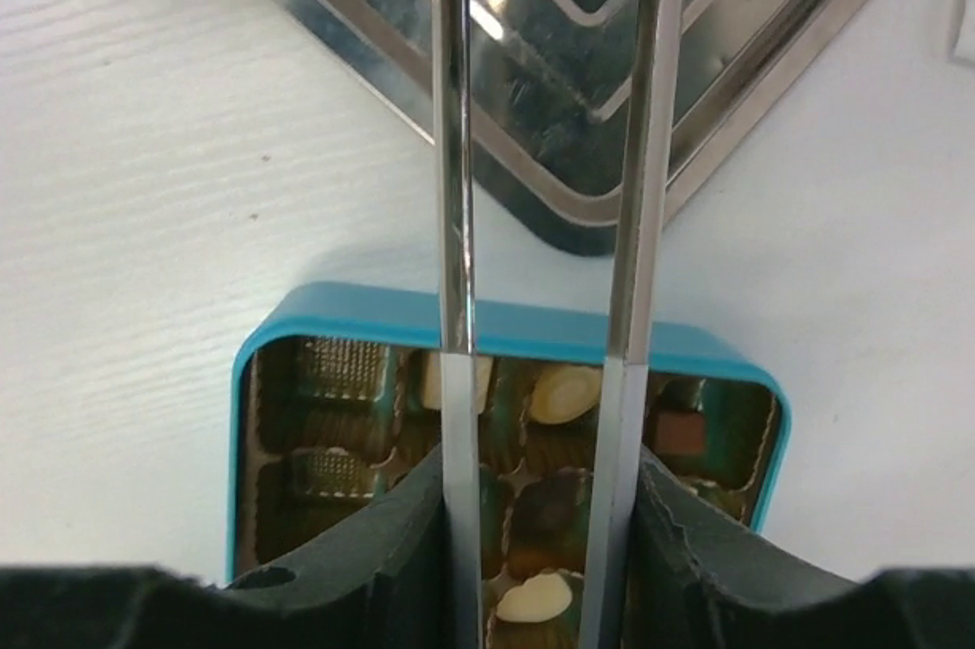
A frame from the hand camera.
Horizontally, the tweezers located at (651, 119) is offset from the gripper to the right.
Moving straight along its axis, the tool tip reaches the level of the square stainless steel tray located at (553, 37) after 15.8 cm.
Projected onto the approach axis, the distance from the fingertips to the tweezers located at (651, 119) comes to 1.0 cm.
